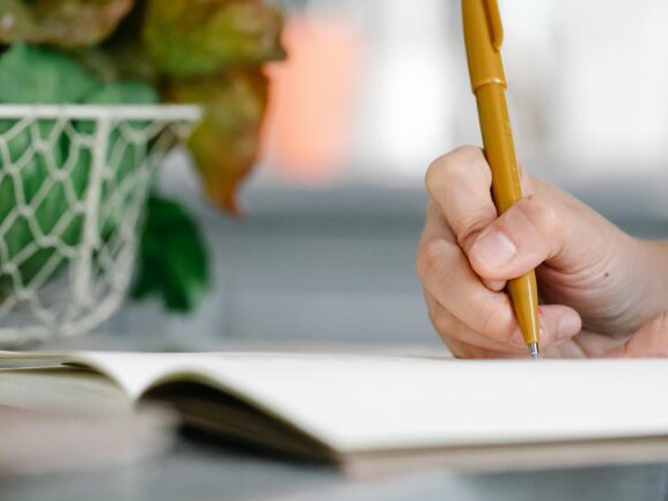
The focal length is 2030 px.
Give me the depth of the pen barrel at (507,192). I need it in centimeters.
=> 70.8
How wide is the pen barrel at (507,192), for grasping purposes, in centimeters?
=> 0.9
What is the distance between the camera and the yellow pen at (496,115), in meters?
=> 0.704
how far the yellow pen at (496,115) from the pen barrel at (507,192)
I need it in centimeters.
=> 2.7
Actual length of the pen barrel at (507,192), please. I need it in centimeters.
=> 9.1
